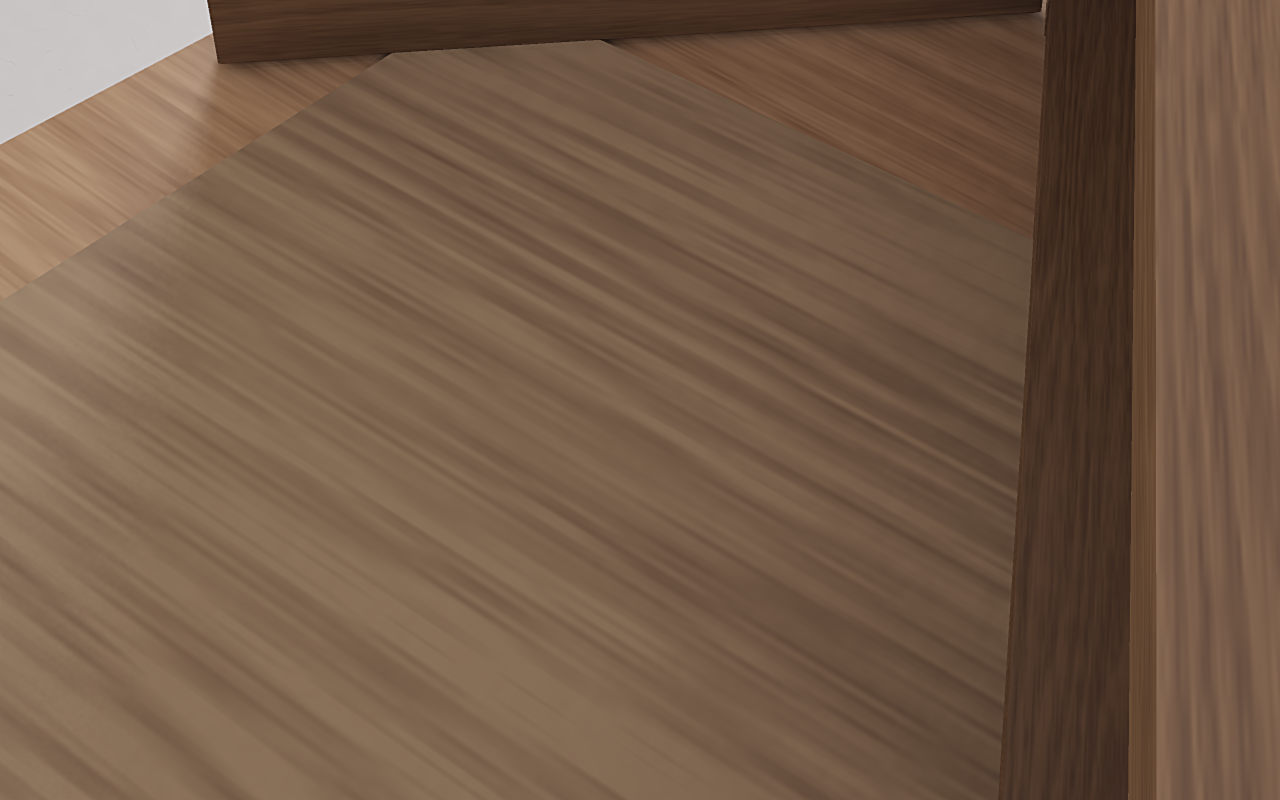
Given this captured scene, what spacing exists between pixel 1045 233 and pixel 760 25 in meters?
0.133

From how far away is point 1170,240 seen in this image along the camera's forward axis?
0.231 meters

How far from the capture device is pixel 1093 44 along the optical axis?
60.3cm

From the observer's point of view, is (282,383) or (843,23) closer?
(282,383)

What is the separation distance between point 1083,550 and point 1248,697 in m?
0.281

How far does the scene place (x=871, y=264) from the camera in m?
0.558

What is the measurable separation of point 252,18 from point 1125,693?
32.4 centimetres

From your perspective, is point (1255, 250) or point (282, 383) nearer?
point (1255, 250)

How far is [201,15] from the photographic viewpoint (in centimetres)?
179.2

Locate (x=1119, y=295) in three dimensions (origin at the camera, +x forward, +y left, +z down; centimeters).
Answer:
(52.5, -11.6, -2.5)

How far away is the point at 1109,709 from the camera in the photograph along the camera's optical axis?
43.2 cm

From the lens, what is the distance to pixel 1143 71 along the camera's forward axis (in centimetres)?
27.1

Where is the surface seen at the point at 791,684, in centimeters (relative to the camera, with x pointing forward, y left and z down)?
(45.7, -3.2, 6.0)

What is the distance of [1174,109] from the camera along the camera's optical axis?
24.9 cm

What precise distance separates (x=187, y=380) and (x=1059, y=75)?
24.9cm

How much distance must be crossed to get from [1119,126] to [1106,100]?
0.039ft

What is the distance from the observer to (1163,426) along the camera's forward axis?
8.29 inches

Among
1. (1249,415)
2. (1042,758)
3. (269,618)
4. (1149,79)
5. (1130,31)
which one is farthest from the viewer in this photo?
(1130,31)

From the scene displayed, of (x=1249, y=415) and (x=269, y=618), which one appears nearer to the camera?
(x=1249, y=415)

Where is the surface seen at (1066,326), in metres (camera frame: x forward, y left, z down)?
(0.516, -0.102, -0.018)

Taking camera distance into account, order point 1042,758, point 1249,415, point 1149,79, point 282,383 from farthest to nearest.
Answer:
1. point 282,383
2. point 1042,758
3. point 1149,79
4. point 1249,415

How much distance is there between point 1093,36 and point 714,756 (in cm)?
26.3

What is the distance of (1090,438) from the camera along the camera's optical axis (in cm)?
48.9
